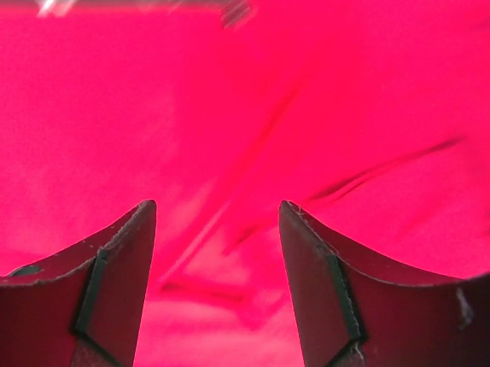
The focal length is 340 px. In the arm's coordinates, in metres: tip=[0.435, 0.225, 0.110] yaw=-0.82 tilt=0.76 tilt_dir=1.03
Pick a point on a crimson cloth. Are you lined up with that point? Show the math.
Crimson cloth: pixel (339, 102)
Going straight down, the gripper lands at: (248, 176)
Error right in the picture: about 0.058 m
Error up in the picture: about 0.049 m
Picture right, in the arm's axes = (cos(yaw), sin(yaw)) = (cos(-0.82), sin(-0.82)) = (0.682, -0.731)
Picture up, in the arm's axes = (-sin(yaw), cos(yaw)) = (0.731, 0.682)
Move = error right * picture right + error up * picture up = 0.058 * (0.682, -0.731) + 0.049 * (0.731, 0.682) = (0.075, -0.009) m
New position = tip + move = (0.435, 0.225) + (0.075, -0.009) = (0.510, 0.216) m
Distance to move = sqrt(0.075^2 + (-0.009)^2) = 0.076 m
Lined up (within 0.02 m)? 0.076 >= 0.02, so no
